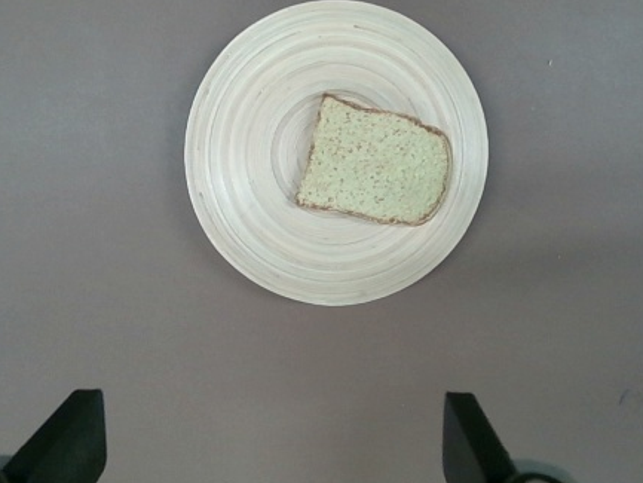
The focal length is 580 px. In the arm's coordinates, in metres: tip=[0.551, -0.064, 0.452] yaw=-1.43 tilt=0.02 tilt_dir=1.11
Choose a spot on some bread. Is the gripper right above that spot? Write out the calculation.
Bread: at (373, 161)
Where the gripper would land: (308, 234)
Offset right in the image ≈ 0.067 m
Offset up in the image ≈ 0.075 m
Image right, in the arm's axes = (cos(yaw), sin(yaw)) = (cos(-1.43), sin(-1.43)) = (0.140, -0.990)
Image up, in the arm's axes = (-sin(yaw), cos(yaw)) = (0.990, 0.140)
Move = offset right × image right + offset up × image up = 0.067 × (0.140, -0.990) + 0.075 × (0.990, 0.140) = (0.084, -0.056) m
New position = tip + move = (0.551, -0.064) + (0.084, -0.056) = (0.635, -0.120) m
Length of the move = √(0.084² + (-0.056)²) = 0.101 m
Lined up (within 0.02 m)? 0.101 ≥ 0.02, so no
